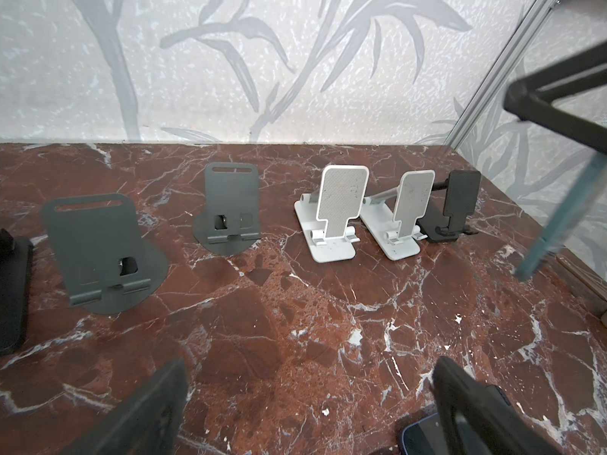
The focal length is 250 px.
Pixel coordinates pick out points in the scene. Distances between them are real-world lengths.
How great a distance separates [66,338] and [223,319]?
0.423 feet

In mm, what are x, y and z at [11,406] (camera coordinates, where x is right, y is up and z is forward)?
(-213, -123, 193)

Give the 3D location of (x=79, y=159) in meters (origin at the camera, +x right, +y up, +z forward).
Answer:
(-0.310, 0.088, 0.360)

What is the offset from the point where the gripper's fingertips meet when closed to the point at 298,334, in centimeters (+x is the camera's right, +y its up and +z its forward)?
(-0.8, -5.9, 18.0)

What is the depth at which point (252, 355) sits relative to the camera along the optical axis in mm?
251

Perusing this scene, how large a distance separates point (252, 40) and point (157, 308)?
394 millimetres

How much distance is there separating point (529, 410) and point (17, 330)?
1.658 feet

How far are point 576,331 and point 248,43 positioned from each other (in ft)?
2.171

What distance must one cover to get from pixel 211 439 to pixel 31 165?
0.383 m

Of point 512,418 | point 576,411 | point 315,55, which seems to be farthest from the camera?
point 315,55

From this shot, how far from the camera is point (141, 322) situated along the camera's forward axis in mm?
248

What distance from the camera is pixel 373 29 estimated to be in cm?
47.0

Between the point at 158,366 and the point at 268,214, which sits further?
the point at 268,214

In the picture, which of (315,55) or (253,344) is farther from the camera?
(315,55)

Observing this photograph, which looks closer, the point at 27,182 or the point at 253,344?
the point at 253,344

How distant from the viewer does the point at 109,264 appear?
223 millimetres

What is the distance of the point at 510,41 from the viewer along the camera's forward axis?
0.600m

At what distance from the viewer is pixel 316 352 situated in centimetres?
26.7

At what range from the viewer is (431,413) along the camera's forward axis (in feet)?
0.835

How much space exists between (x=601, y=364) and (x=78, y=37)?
0.821 m

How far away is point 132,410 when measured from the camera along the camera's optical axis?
7.1 cm

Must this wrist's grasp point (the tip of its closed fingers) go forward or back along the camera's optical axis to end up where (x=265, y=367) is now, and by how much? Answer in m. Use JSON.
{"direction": "forward", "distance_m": 0.152}

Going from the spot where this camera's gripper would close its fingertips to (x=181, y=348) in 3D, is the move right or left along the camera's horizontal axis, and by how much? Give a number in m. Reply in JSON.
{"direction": "left", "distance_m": 0.116}

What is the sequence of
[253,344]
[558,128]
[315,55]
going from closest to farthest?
[558,128] → [253,344] → [315,55]

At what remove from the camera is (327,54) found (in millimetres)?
470

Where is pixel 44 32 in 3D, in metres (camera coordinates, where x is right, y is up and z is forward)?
(-0.319, 0.225, 0.322)

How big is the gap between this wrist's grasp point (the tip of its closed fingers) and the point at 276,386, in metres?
0.172
